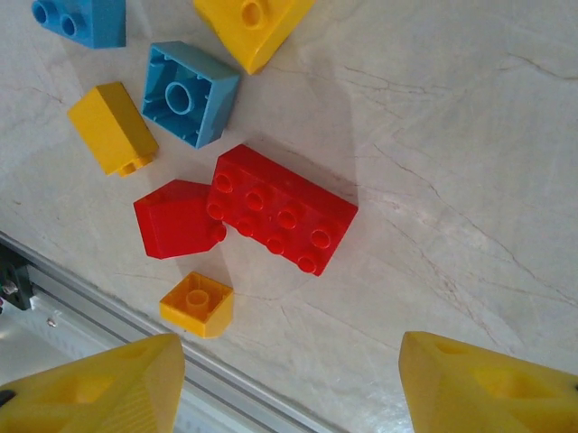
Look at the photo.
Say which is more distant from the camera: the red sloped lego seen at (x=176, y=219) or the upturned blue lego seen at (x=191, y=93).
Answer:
the red sloped lego
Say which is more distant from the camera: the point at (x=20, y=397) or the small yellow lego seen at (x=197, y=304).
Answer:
the small yellow lego seen at (x=197, y=304)
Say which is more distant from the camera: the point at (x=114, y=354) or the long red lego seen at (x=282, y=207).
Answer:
the long red lego seen at (x=282, y=207)
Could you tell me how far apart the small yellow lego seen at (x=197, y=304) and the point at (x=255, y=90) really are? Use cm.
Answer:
13 cm
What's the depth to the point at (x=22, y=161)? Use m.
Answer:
0.25 m
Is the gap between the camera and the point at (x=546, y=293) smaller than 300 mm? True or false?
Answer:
true
